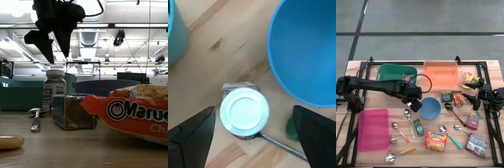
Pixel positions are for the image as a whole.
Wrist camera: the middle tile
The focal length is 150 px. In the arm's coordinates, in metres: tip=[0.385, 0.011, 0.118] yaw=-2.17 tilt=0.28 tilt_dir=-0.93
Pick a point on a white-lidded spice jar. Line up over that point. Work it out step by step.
White-lidded spice jar: at (243, 111)
Spot straight below the gripper: (249, 104)
Error right in the picture ≈ -0.005 m
Error up in the picture ≈ -0.006 m
Picture right, in the arm's axes = (cos(yaw), sin(yaw)) = (cos(-2.17), sin(-2.17)) = (-0.564, -0.826)
Picture up, in the arm's axes = (-sin(yaw), cos(yaw)) = (0.826, -0.564)
Move = error right · picture right + error up · picture up = -0.005 · (-0.564, -0.826) + (-0.006) · (0.826, -0.564) = (-0.002, 0.008) m
New position = tip + move = (0.385, 0.011) + (-0.002, 0.008) = (0.383, 0.019) m
Distance to move = √((-0.002)² + 0.008²) = 0.008 m
Already lined up (within 0.02 m)? 0.008 < 0.02, so yes
